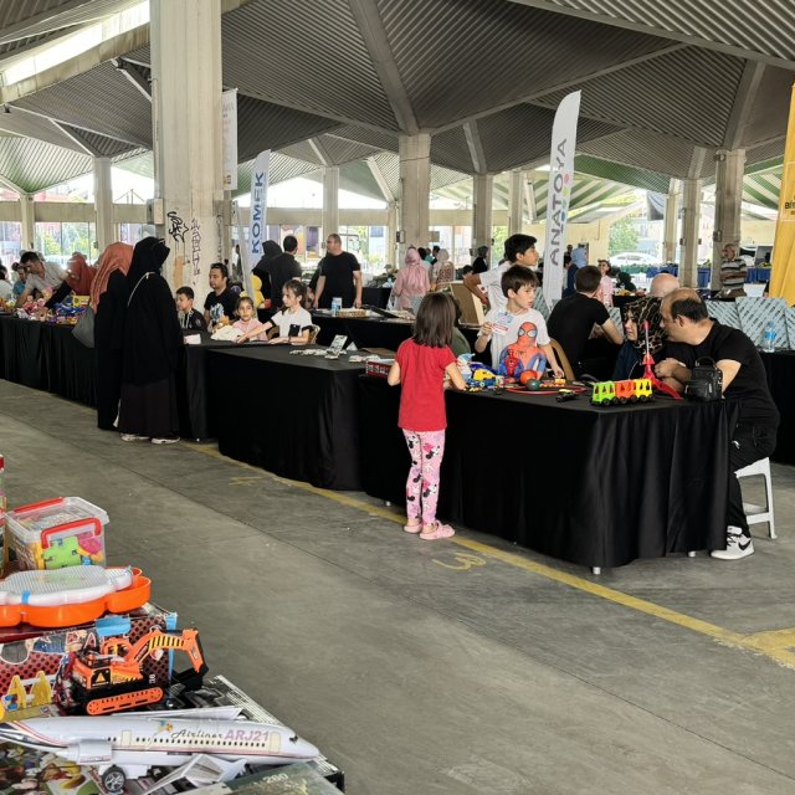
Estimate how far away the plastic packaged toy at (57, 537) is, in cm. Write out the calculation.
Endpoints: (5, 523), (109, 523)
Physical span ~ 24.4 cm
Span in pixels = 109 - 5 = 104 px
Focal length ~ 1030 px
Depth = focal length * physical span / span in pixels = 1030 * 24.4 / 104 = 241.7 cm
